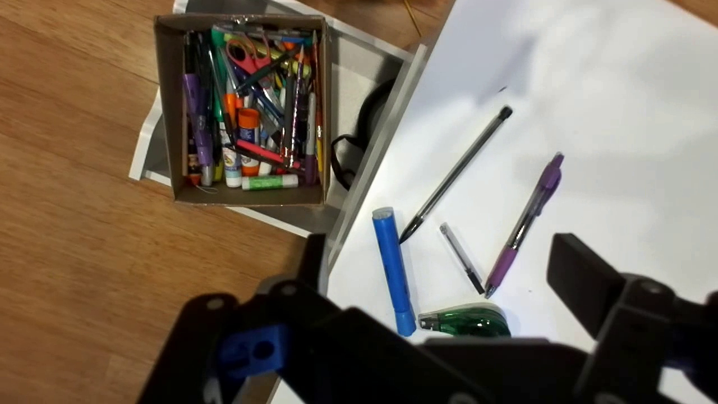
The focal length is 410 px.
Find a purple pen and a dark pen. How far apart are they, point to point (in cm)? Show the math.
Purple pen: at (549, 180), depth ≈ 33.8 cm
Dark pen: at (505, 114), depth ≈ 32.4 cm
Difference across the image ≈ 6.6 cm
Depth difference = 33.8 − 32.4 = 1.4 cm
Straight-line distance = √(difference across the image² + depth difference²) = √(6.6² + 1.4²) = 6.7 cm
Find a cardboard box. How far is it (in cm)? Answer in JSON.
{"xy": [173, 24], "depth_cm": 49.5}
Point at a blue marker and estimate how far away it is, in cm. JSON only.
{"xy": [382, 215], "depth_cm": 34.8}
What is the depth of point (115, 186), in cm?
113.1
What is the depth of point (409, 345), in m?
0.087
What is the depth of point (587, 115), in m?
0.330
